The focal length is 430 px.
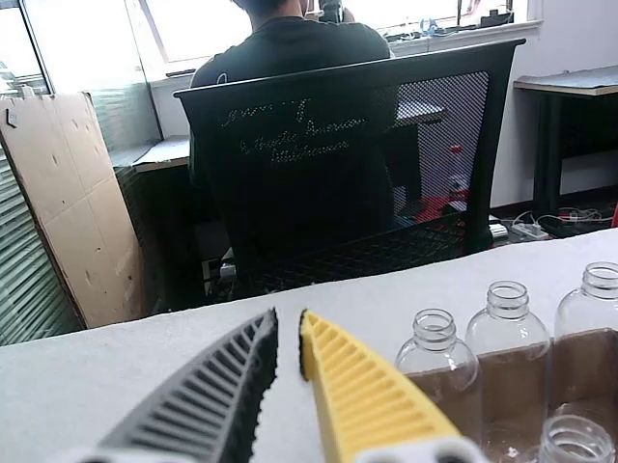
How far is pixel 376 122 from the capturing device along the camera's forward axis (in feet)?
2.047

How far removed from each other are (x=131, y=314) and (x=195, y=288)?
50.8cm

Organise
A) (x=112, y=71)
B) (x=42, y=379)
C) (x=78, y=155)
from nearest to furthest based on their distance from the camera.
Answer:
1. (x=42, y=379)
2. (x=78, y=155)
3. (x=112, y=71)

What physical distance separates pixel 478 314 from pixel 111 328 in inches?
14.22

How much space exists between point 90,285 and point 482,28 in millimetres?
1861

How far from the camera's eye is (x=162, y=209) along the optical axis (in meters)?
1.535

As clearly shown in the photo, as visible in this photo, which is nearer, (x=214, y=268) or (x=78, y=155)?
(x=78, y=155)

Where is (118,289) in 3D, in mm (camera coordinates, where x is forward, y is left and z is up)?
(1107, 486, -145)

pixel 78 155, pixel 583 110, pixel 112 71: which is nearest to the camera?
pixel 78 155

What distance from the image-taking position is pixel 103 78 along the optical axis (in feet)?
4.258

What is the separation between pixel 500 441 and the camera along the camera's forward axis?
0.253 meters

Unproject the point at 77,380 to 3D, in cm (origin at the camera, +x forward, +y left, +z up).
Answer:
(37.2, 19.8, -12.6)

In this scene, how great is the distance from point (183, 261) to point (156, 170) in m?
0.371

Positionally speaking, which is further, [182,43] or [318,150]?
[182,43]

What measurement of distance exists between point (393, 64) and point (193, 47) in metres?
1.404

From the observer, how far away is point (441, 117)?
2.083ft

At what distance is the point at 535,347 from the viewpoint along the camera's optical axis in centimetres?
21.4

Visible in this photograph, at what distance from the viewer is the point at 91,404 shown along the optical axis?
0.344m

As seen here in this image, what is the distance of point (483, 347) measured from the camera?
22.0 centimetres

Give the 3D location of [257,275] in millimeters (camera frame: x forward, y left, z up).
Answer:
(718, 87, -70)

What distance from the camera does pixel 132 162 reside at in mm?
1379

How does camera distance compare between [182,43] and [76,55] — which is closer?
[76,55]

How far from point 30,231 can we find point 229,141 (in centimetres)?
47.2
